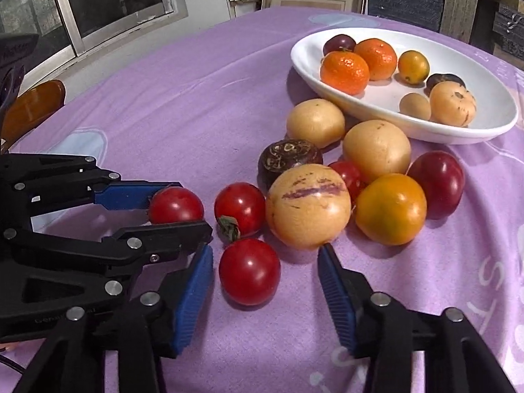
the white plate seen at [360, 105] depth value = 167mm
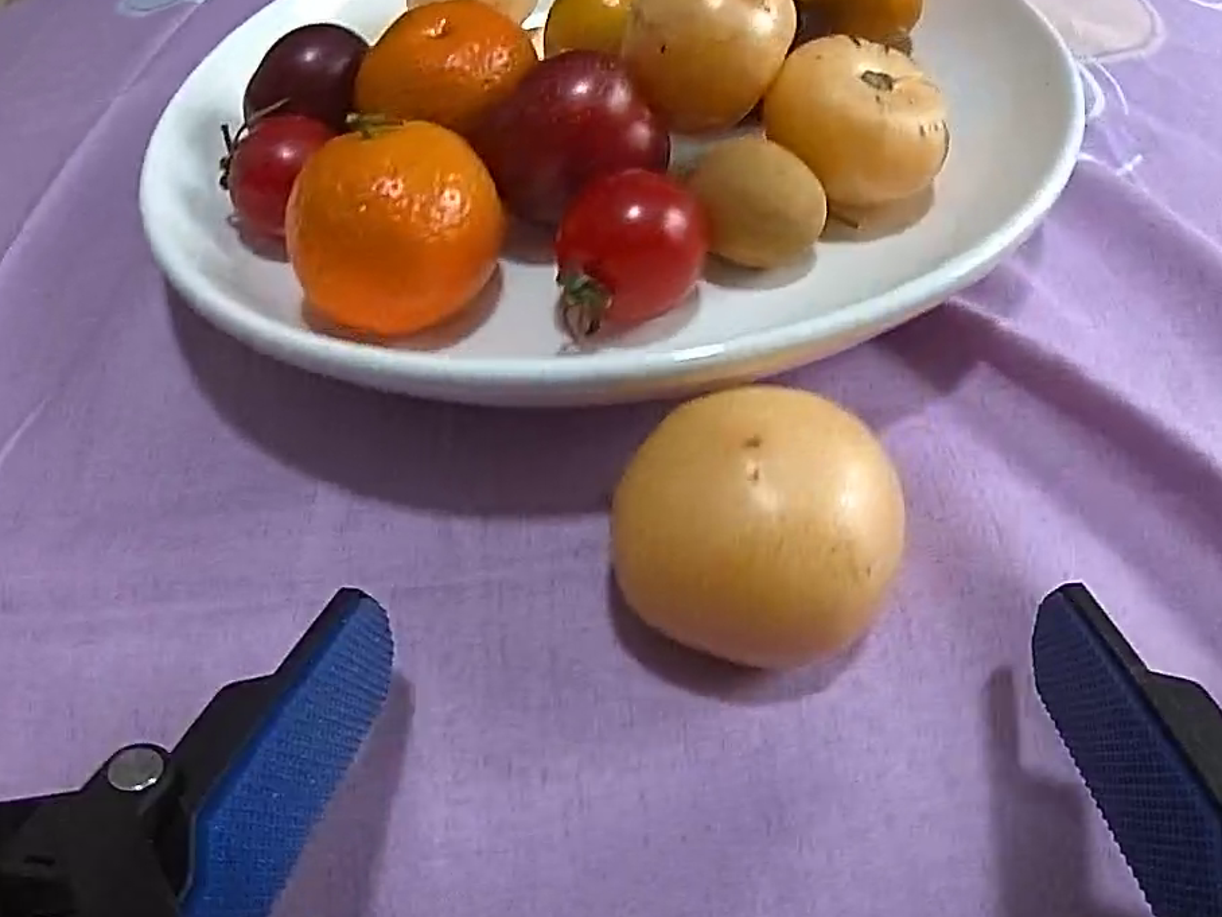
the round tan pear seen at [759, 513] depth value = 114mm
